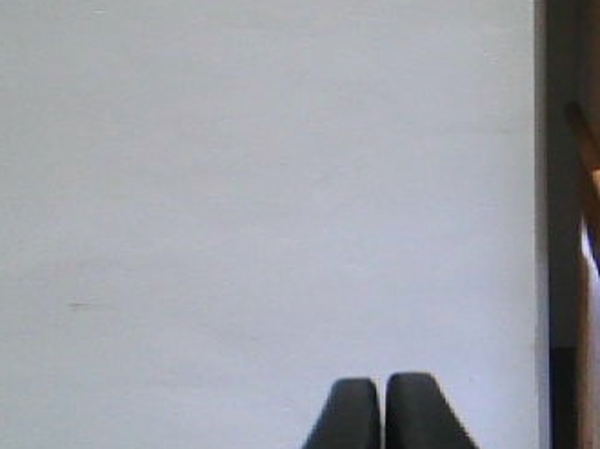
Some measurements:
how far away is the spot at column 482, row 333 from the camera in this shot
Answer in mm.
863
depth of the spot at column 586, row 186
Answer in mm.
853
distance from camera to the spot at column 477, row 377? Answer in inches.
34.8
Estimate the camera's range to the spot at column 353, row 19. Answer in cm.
76.4
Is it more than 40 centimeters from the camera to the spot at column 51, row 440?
Yes.
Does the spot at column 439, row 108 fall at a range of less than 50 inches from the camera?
Yes.
